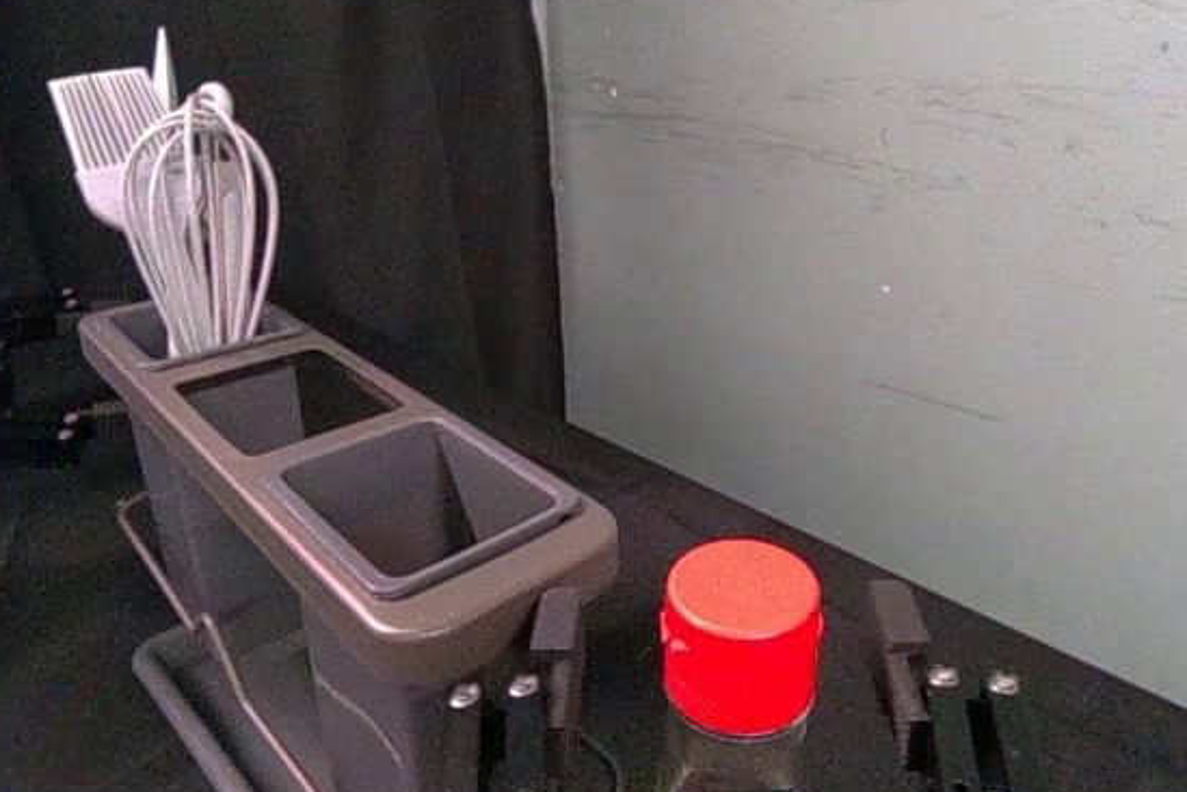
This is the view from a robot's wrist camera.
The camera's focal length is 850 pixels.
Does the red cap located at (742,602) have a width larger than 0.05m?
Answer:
nope
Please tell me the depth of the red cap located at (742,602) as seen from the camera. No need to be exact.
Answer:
approximately 0.13m
